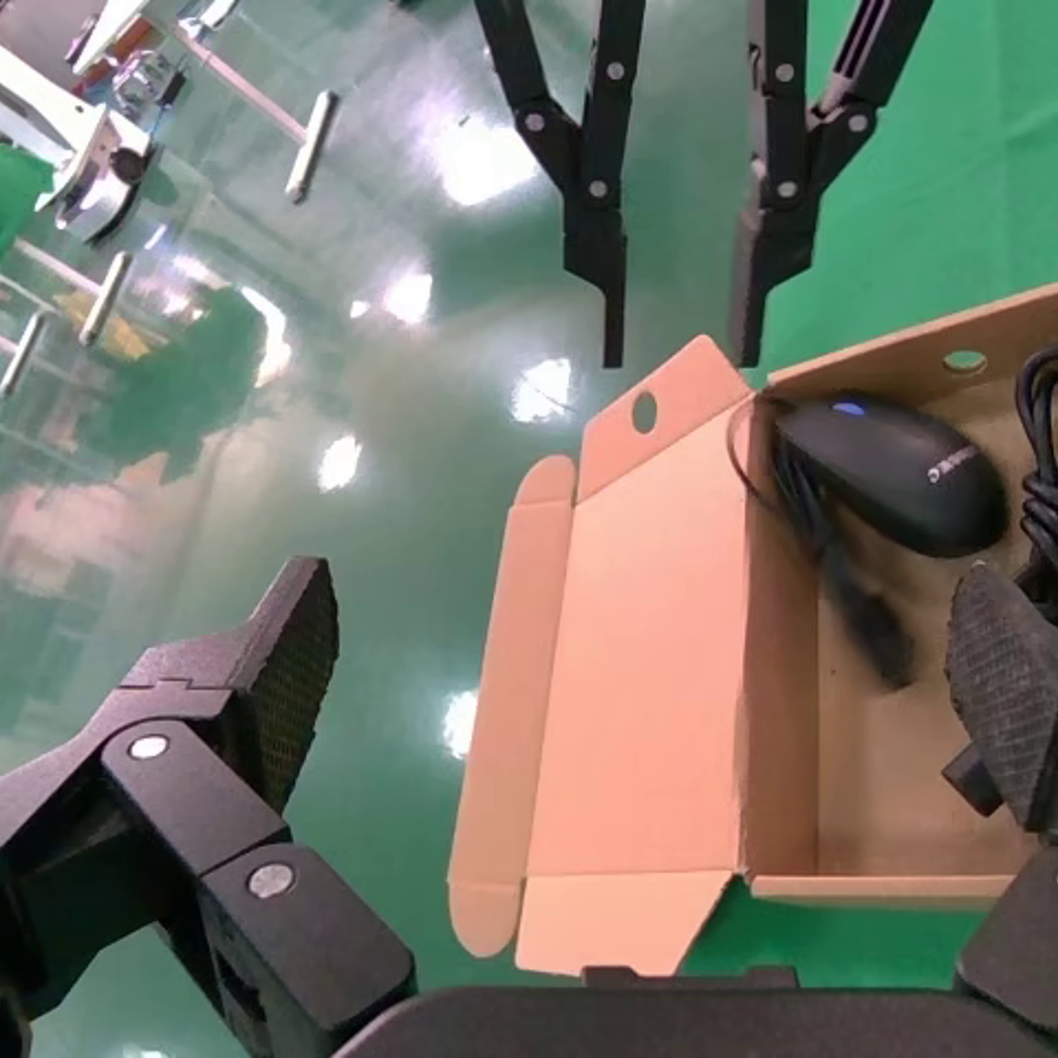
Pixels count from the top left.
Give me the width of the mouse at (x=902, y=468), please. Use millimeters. 54 millimeters.
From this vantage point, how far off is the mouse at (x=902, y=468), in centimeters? 40.8 centimeters.
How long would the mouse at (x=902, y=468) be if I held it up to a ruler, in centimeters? 11.1 centimeters.
